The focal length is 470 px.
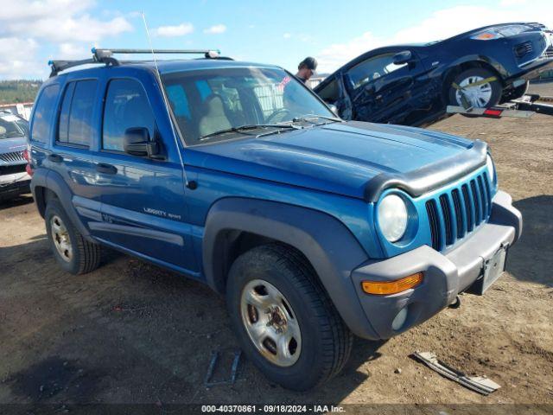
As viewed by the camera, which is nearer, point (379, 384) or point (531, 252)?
point (379, 384)

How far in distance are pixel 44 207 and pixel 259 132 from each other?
10.2 ft

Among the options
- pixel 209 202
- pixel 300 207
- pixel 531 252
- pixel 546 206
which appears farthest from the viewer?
pixel 546 206

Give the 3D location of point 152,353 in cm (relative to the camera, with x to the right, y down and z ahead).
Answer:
(-90, 105, 338)

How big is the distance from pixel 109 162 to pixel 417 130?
2438 millimetres

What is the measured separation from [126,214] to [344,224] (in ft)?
6.64

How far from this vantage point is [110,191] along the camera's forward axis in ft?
12.4

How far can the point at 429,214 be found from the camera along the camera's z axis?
255cm

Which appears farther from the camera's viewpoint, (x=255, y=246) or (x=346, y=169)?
(x=255, y=246)

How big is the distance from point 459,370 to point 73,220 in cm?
353

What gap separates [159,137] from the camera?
3.27m

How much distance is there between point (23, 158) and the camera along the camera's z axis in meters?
8.53

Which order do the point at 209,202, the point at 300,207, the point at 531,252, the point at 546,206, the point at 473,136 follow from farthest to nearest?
the point at 473,136 > the point at 546,206 > the point at 531,252 > the point at 209,202 > the point at 300,207

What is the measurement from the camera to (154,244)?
353 cm

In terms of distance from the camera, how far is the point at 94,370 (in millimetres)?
3211

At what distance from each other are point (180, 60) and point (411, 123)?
14.8 ft

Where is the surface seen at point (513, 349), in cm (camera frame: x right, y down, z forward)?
(158, 95, 312)

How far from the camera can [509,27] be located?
255 inches

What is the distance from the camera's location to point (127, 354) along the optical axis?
338 centimetres

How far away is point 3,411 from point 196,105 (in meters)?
2.34

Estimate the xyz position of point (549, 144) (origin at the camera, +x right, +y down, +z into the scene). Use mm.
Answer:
(5498, -1263, 9438)

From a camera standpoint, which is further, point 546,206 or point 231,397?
point 546,206

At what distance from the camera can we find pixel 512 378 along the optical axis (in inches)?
112
